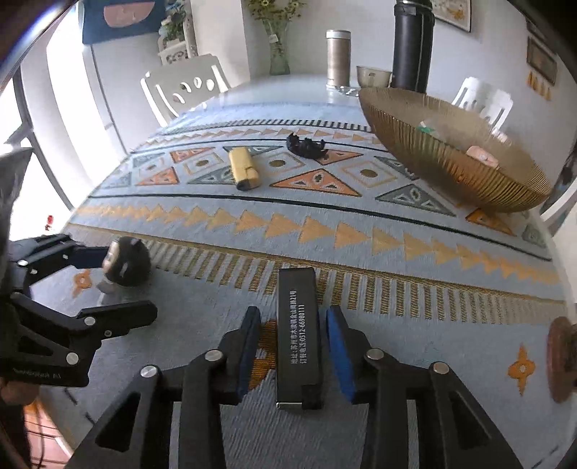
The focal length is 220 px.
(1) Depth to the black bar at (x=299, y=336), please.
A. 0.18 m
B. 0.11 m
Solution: B
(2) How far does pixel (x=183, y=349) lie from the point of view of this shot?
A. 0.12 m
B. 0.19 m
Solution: A
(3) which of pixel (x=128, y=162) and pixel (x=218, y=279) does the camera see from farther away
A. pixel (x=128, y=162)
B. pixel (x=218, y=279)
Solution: A
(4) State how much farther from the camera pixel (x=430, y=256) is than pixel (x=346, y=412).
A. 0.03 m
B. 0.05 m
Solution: B
